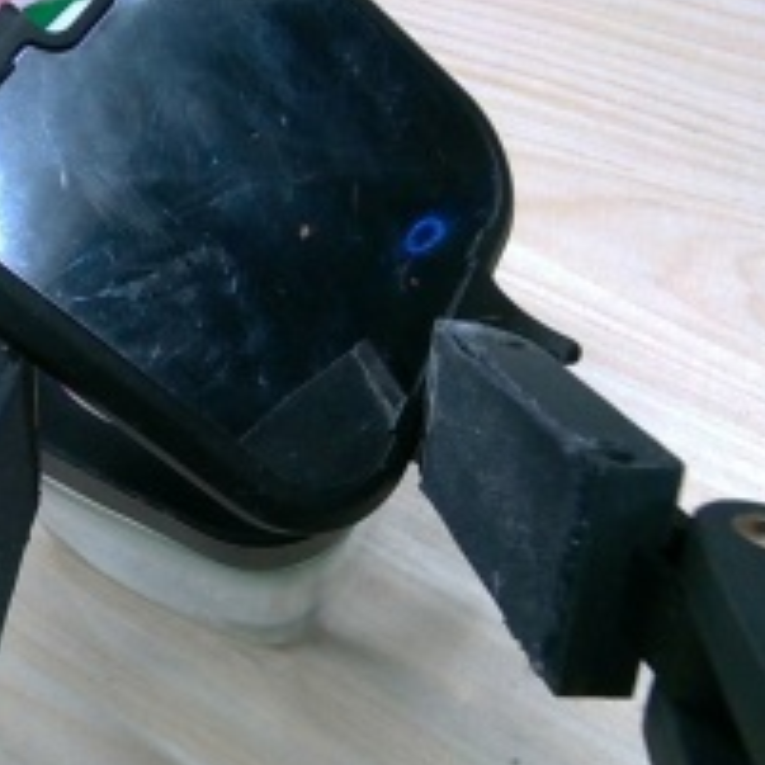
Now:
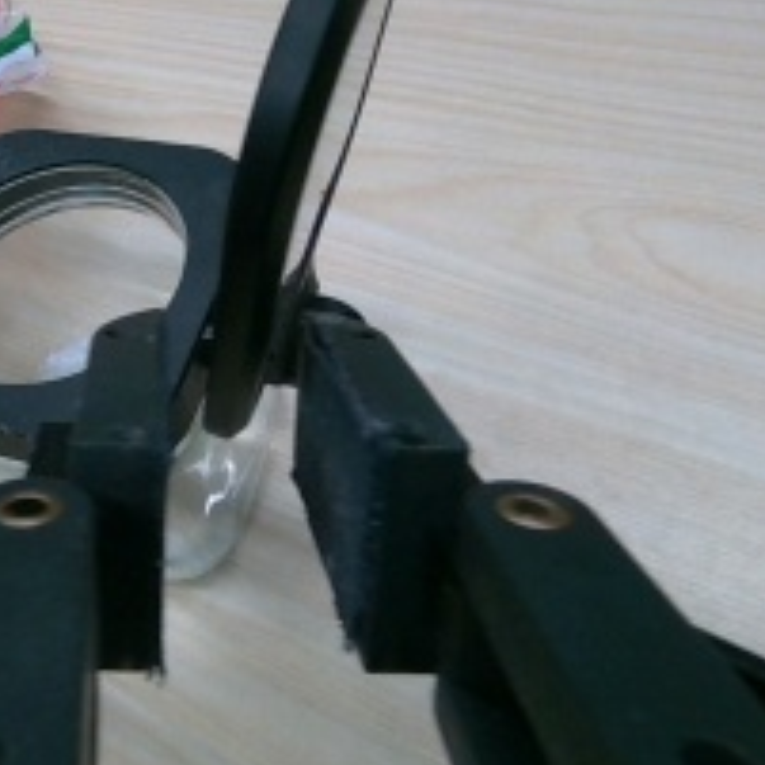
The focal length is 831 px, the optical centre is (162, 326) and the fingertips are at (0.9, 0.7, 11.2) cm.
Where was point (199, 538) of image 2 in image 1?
[289, 607]
